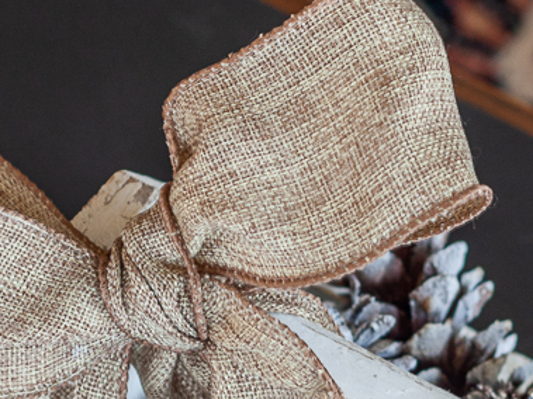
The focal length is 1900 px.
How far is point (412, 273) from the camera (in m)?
0.68
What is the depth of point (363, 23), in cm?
53.0
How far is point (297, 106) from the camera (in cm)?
53.7
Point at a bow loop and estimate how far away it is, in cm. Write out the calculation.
Pixel: (321, 142)
Opposite edges: (189, 238), (445, 55)
Size in the image = sqrt((445 - 189)**2 + (238 - 55)**2) = 315 px
True size ~ 8.8 cm
Distance = focal length * true size / size in the image = 1900 * 8.8 / 315 = 53.1 cm
